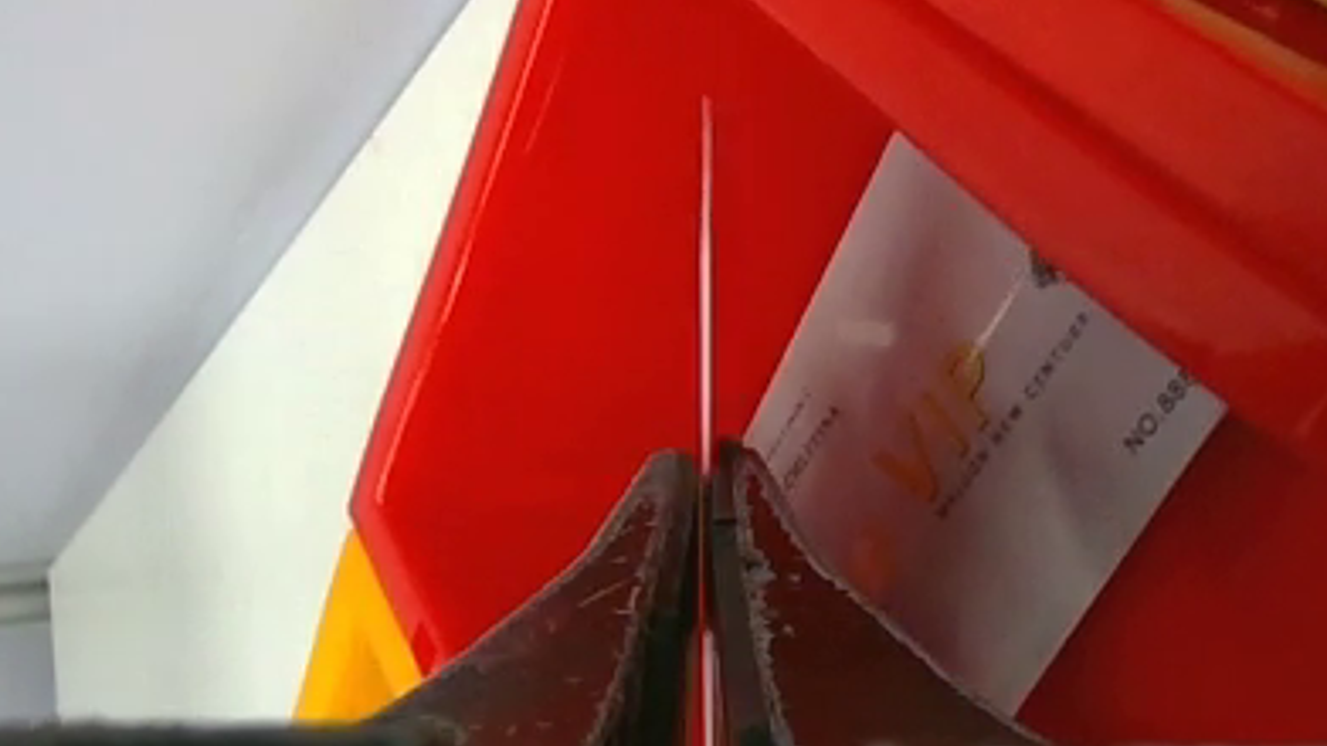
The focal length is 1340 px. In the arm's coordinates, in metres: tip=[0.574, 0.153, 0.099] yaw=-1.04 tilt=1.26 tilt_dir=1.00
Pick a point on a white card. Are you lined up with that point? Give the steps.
White card: pixel (968, 435)
Spot straight below the gripper: (1015, 479)
Offset right in the picture ≈ -0.008 m
Offset up in the picture ≈ 0.006 m
Picture right, in the arm's axes = (cos(yaw), sin(yaw)) = (cos(-1.04), sin(-1.04)) = (0.506, -0.862)
Picture up, in the arm's axes = (-sin(yaw), cos(yaw)) = (0.862, 0.506)
Move = offset right × picture right + offset up × picture up = -0.008 × (0.506, -0.862) + 0.006 × (0.862, 0.506) = (0.001, 0.010) m
Target = tip + move = (0.574, 0.153) + (0.001, 0.010) = (0.575, 0.163) m
Length of the move = √(0.001² + 0.010²) = 0.010 m
Lined up (within 0.02 m)? 0.010 < 0.02, so yes
